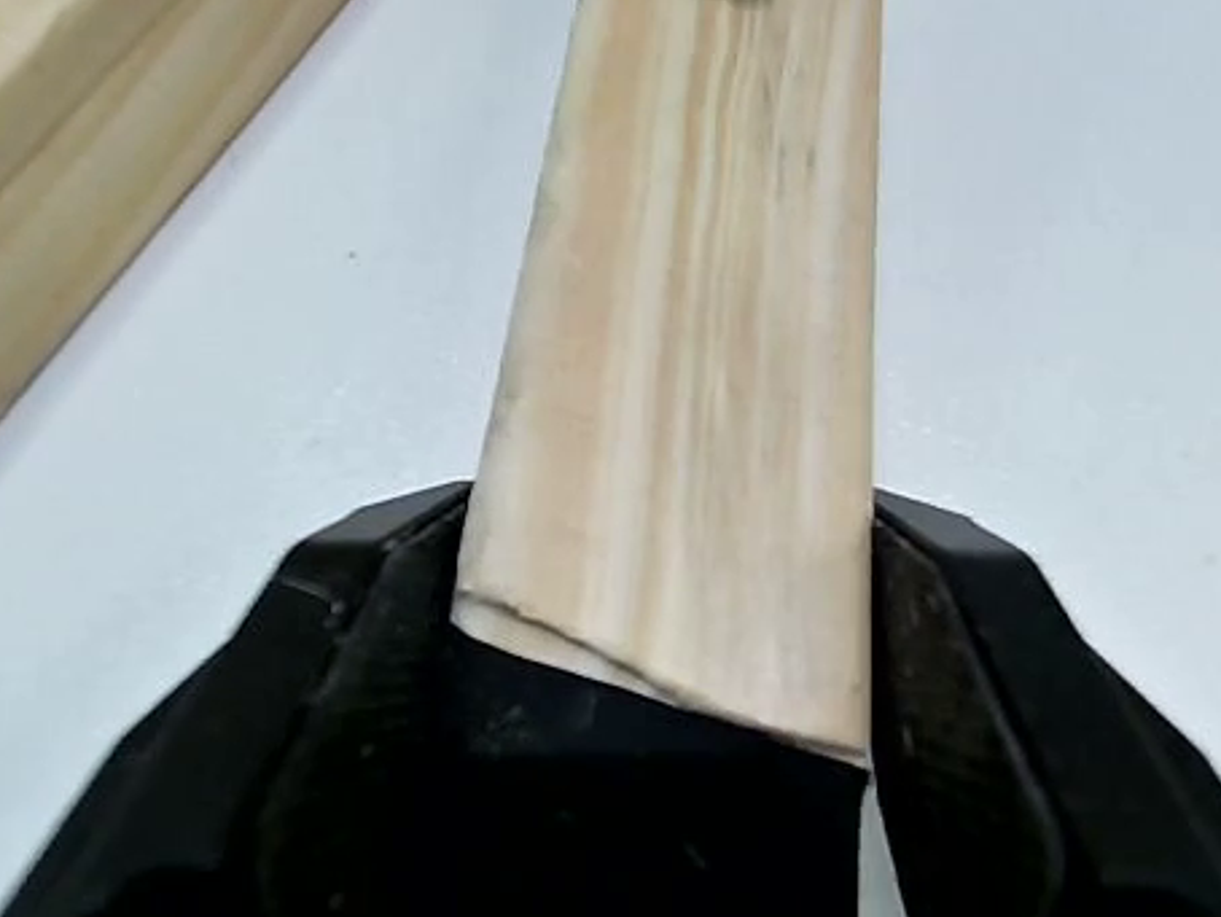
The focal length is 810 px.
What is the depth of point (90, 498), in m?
0.103
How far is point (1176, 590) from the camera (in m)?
0.107
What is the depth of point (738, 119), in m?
0.100
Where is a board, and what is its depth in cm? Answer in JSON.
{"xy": [668, 506], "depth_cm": 8.1}
